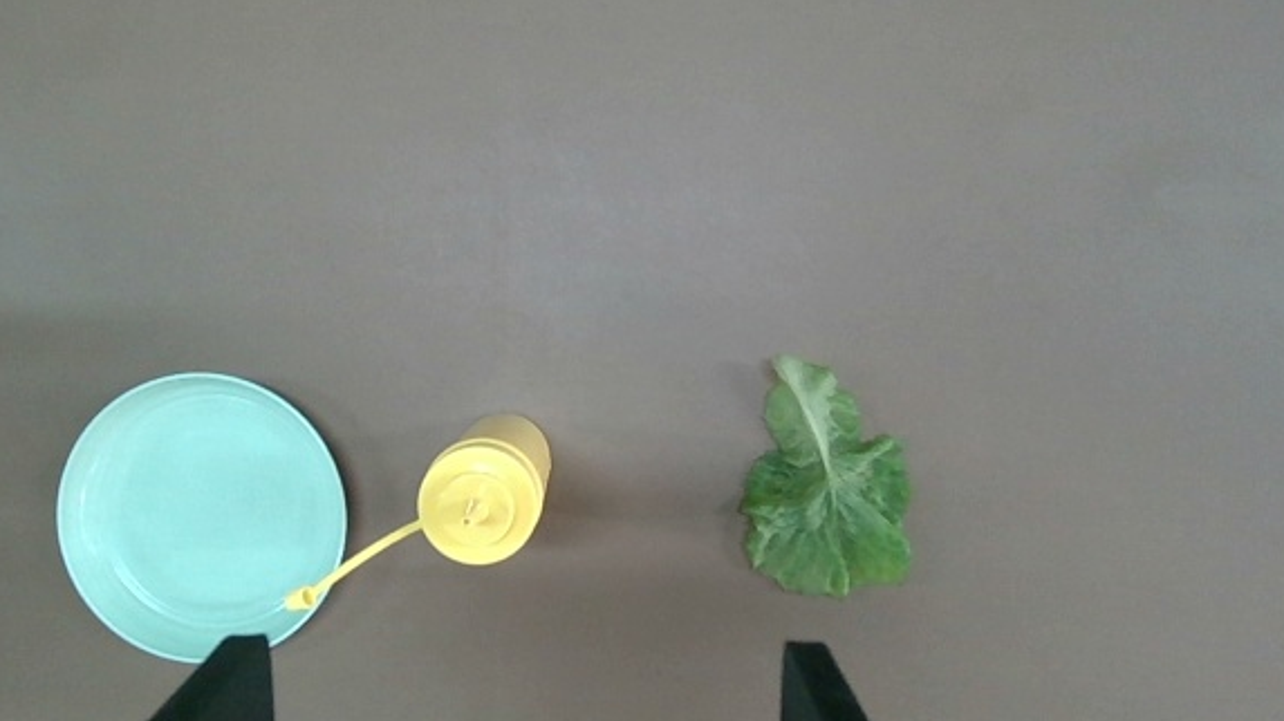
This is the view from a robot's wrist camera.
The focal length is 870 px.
[request] Depth estimate for the leaf, please. Answer in a sentence.
[reply] The distance between the lens and the leaf is 23.1 inches.
[request] Can you estimate how wide the leaf actually is? Answer in a sentence.
[reply] To grasp the leaf, the gripper must open about 4.2 inches.
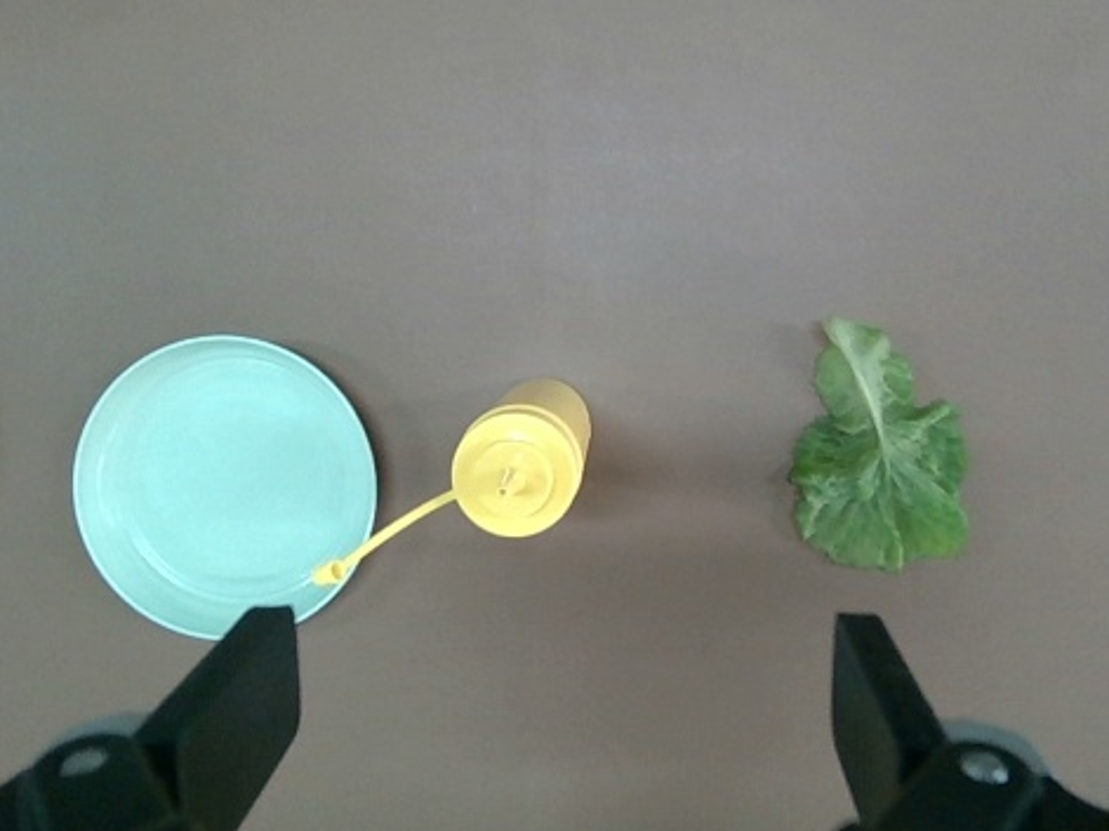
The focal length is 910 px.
[request] Depth estimate for the leaf, please. Answer in a sentence.
[reply] The distance between the lens and the leaf is 23.1 inches.
